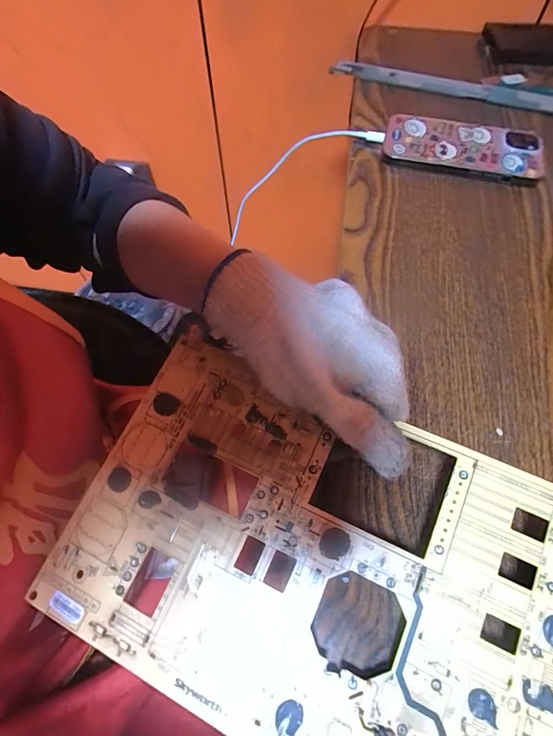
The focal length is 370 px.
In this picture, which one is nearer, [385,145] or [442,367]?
[442,367]

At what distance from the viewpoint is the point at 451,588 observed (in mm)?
172

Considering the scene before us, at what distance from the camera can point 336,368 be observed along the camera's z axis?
0.18m

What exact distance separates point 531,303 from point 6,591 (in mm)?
380

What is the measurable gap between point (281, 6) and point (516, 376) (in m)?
0.57

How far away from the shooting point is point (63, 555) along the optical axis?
19.9cm

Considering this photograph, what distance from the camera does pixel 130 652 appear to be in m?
0.18

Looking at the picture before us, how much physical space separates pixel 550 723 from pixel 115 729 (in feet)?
0.95

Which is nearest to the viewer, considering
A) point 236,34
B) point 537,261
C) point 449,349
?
point 449,349

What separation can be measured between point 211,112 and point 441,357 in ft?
2.28

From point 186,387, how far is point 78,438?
0.288 ft

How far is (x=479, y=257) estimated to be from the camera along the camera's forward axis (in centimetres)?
30.1

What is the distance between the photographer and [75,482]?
0.789 ft

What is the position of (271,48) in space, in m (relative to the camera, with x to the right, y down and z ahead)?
(-0.007, -0.487, 0.598)

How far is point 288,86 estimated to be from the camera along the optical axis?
25.47 inches

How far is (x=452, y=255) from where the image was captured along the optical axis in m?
0.30

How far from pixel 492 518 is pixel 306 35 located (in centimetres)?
62.7

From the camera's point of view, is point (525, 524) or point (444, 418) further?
point (444, 418)

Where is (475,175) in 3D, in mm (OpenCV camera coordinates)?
(179, -171, 341)

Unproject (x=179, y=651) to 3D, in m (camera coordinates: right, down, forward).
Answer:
(-0.047, 0.139, 0.176)

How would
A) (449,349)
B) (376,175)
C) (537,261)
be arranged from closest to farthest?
(449,349) → (537,261) → (376,175)

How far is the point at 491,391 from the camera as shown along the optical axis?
24.3cm
